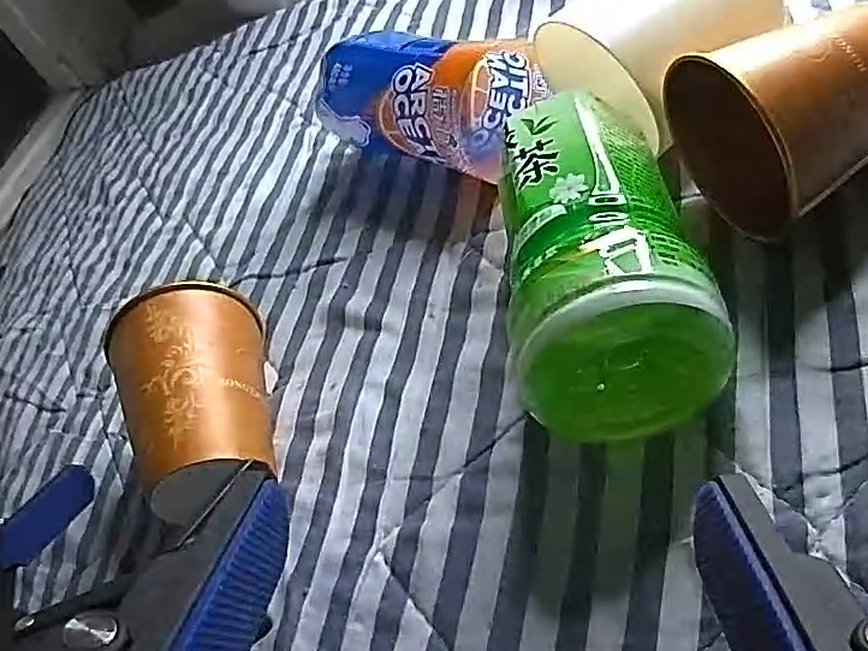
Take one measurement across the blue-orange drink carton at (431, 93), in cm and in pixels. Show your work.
Actual span ≈ 5.7 cm
Opposite edges: (418, 159), (442, 40)
Span in pixels = √((442 − 418)² + (159 − 40)²) = 121 px
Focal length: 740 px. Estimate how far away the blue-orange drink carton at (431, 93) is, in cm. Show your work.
Distance = focal length × actual span ÷ span in pixels = 740 × 5.7 ÷ 121 = 34.9 cm
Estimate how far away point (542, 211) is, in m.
0.24
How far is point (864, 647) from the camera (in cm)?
6.7
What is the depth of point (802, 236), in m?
0.26
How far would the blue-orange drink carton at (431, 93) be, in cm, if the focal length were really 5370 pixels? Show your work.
Distance = focal length × actual span ÷ span in pixels = 5370 × 5.7 ÷ 121 = 253.0 cm
